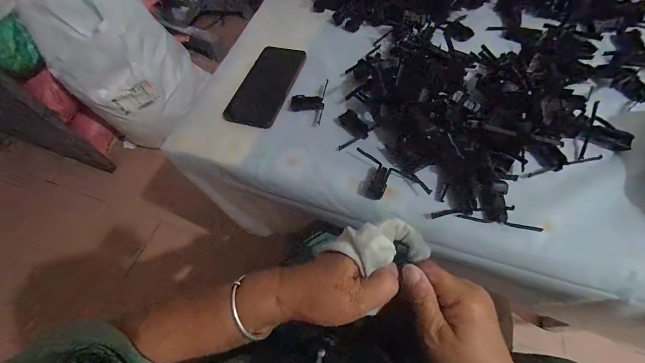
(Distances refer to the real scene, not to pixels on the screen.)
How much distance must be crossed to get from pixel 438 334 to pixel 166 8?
58.28 inches

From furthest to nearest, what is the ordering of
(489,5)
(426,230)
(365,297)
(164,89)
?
(164,89) → (489,5) → (426,230) → (365,297)

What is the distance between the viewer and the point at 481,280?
41.3 centimetres

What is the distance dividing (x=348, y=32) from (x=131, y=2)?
2.529 feet

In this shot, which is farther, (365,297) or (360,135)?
(360,135)

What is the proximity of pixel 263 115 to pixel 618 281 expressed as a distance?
45.0 cm

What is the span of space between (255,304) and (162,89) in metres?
0.89

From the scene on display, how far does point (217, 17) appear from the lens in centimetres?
144.2

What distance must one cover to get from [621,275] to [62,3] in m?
1.25

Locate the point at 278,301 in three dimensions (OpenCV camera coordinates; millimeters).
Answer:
(-36, 97, 237)

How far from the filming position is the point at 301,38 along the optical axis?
1.662 ft

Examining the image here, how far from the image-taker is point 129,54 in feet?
2.58

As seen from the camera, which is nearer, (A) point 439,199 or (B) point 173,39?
(A) point 439,199

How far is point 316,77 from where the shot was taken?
46.3 cm

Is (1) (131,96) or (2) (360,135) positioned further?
(1) (131,96)

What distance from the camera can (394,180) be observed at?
36.2 cm

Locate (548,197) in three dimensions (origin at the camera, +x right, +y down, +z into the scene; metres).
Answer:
(0.264, 0.018, 0.348)

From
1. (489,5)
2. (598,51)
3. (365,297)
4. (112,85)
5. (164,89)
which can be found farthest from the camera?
(164,89)

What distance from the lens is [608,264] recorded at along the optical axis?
0.30 m

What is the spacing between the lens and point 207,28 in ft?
4.64

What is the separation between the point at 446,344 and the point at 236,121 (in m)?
0.36

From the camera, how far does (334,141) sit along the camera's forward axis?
1.302 feet

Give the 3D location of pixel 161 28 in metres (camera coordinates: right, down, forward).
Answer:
(-0.495, -0.471, 0.886)
